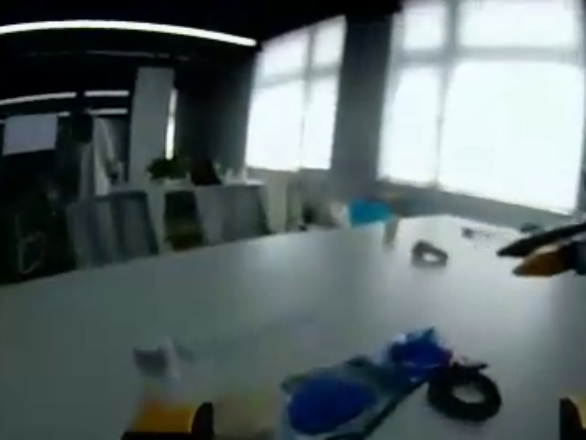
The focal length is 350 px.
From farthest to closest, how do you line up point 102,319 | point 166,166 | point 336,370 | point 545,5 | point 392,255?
point 166,166 → point 545,5 → point 392,255 → point 102,319 → point 336,370

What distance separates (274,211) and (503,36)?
2.965 meters

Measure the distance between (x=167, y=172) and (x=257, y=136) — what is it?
1.410 metres

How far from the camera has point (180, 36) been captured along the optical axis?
4.607 metres

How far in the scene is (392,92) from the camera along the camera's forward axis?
9.437ft

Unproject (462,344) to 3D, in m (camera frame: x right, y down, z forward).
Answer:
(0.302, 0.226, 0.547)

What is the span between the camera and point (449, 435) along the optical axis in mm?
328

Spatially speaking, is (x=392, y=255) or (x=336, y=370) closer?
(x=336, y=370)

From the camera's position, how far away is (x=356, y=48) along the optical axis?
3162mm

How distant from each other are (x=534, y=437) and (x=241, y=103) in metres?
5.016

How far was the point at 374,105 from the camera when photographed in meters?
3.040

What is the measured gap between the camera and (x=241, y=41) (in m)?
4.142

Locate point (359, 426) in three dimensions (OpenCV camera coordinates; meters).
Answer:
(0.069, 0.245, 0.357)

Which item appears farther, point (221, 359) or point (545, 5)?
point (545, 5)

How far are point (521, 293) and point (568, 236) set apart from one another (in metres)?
0.608

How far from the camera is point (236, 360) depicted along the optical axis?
0.516 meters

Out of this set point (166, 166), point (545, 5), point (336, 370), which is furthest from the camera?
point (166, 166)

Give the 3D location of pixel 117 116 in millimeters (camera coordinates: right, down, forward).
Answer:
(-3168, -1821, 5368)

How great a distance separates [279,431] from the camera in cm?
34.4

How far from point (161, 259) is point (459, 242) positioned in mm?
1161

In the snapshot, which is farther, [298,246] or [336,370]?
[298,246]

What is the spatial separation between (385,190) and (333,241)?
1844mm

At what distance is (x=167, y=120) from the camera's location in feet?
17.924
